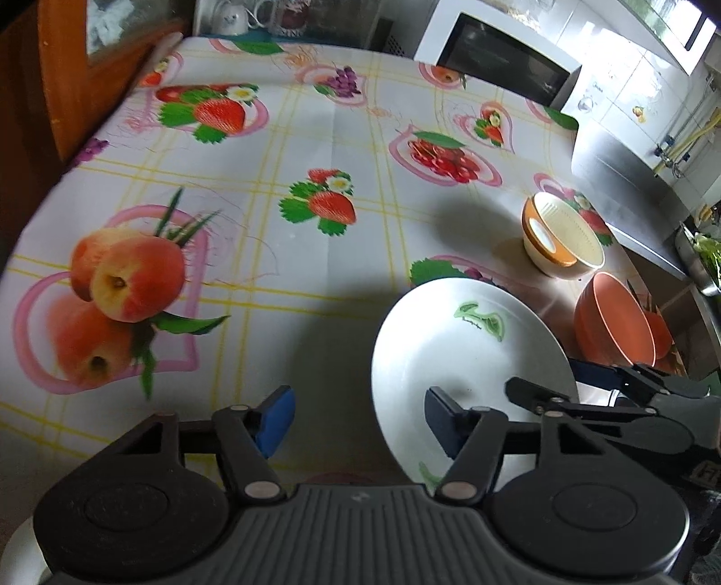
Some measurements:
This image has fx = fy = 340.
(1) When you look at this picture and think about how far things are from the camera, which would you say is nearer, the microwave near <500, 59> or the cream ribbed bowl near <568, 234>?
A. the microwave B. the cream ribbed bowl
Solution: B. the cream ribbed bowl
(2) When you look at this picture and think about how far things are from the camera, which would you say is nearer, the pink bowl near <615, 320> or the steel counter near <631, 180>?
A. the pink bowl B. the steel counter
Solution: A. the pink bowl
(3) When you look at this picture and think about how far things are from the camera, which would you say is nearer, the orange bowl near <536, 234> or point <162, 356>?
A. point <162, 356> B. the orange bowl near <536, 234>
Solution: A. point <162, 356>
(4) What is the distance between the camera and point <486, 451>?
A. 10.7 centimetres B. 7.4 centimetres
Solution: B. 7.4 centimetres
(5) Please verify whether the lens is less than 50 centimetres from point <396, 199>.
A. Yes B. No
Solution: A. Yes
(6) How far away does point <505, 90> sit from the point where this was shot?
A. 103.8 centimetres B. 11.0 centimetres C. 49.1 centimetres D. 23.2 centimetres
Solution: C. 49.1 centimetres
